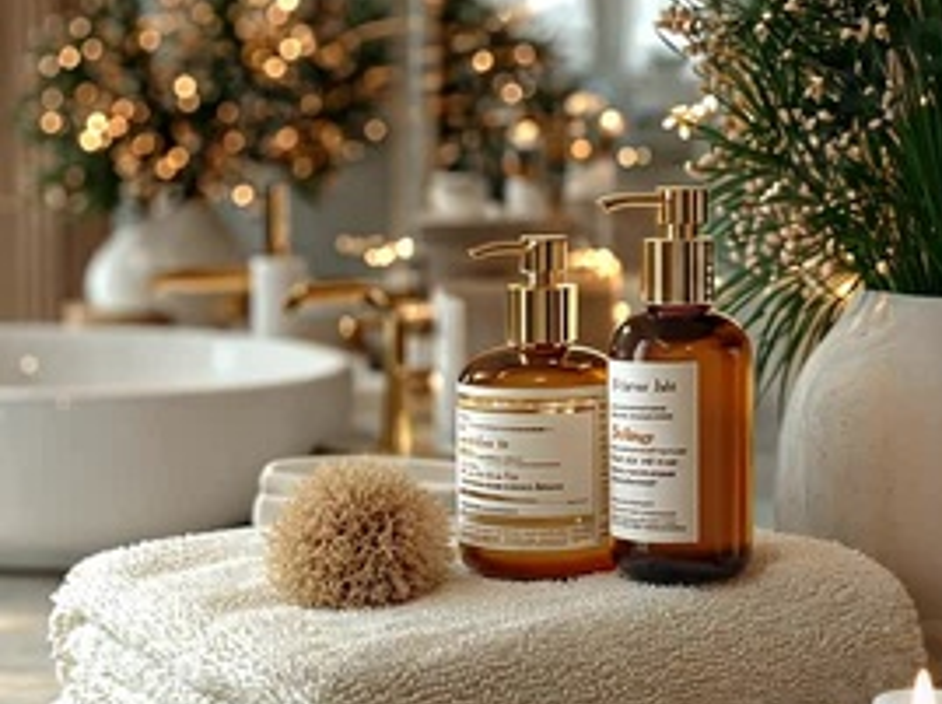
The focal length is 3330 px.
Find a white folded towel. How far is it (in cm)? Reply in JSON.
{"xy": [463, 677], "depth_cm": 131.0}
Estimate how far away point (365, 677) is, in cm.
129.0
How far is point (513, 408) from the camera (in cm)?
143.7
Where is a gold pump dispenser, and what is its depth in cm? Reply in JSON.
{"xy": [681, 408], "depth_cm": 142.0}
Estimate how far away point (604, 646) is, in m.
1.349
